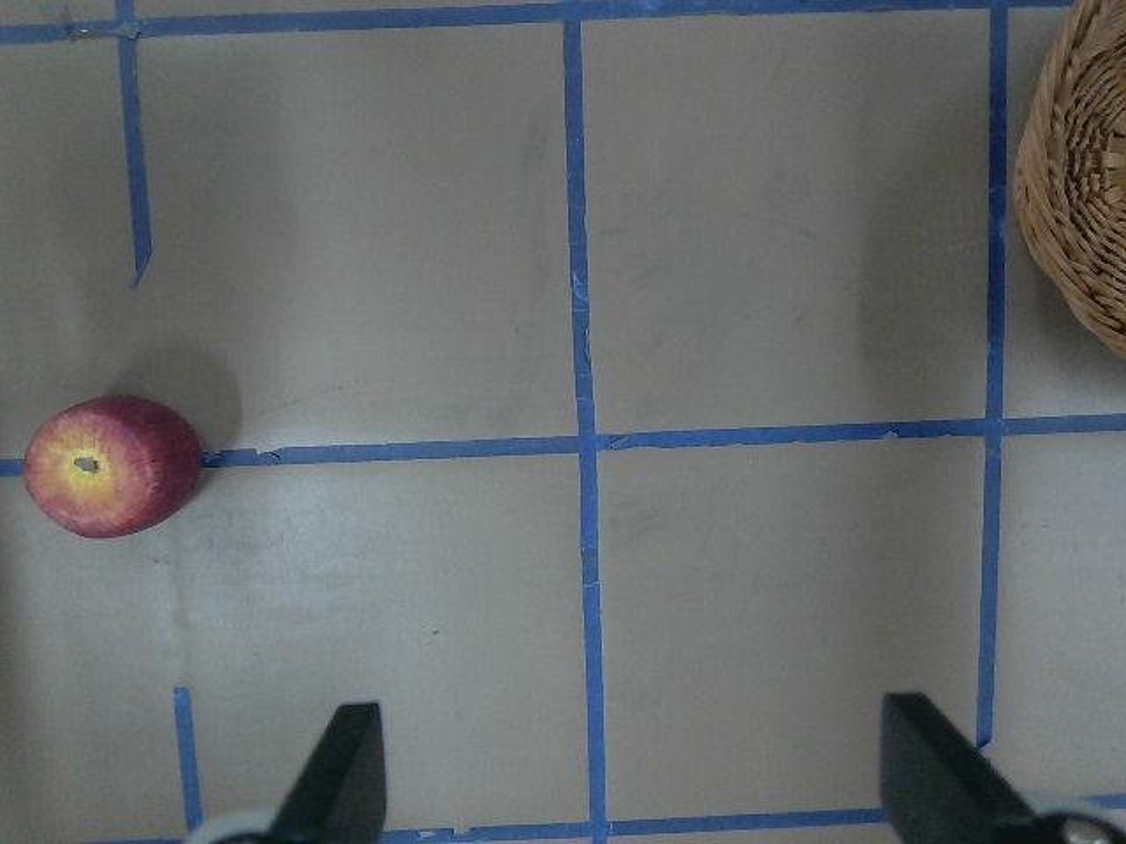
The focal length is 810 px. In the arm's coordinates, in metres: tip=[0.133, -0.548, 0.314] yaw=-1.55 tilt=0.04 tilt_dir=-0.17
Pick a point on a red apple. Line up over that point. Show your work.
Red apple: pixel (111, 466)
Going straight down, the gripper lands at: (585, 492)
Error right in the image: about -0.240 m
Error up in the image: about 0.025 m
Image right, in the arm's axes = (cos(yaw), sin(yaw)) = (cos(-1.55), sin(-1.55)) = (0.021, -1.000)
Image up, in the arm's axes = (-sin(yaw), cos(yaw)) = (1.000, 0.021)
Move = error right * image right + error up * image up = -0.240 * (0.021, -1.000) + 0.025 * (1.000, 0.021) = (0.020, 0.241) m
Target = tip + move = (0.133, -0.548) + (0.020, 0.241) = (0.153, -0.307) m
Distance to move = sqrt(0.020^2 + 0.241^2) = 0.242 m
Lined up already (within 0.02 m)? 0.242 >= 0.02, so no
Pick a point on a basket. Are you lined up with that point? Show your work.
Basket: pixel (1093, 238)
Going straight down, the gripper lands at: (585, 492)
Error right in the image: about 0.282 m
Error up in the image: about 0.139 m
Image right, in the arm's axes = (cos(yaw), sin(yaw)) = (cos(-1.55), sin(-1.55)) = (0.021, -1.000)
Image up, in the arm's axes = (-sin(yaw), cos(yaw)) = (1.000, 0.021)
Move = error right * image right + error up * image up = 0.282 * (0.021, -1.000) + 0.139 * (1.000, 0.021) = (0.145, -0.279) m
Target = tip + move = (0.133, -0.548) + (0.145, -0.279) = (0.278, -0.827) m
Distance to move = sqrt(0.145^2 + (-0.279)^2) = 0.314 m
Lined up (within 0.02 m)? 0.314 >= 0.02, so no
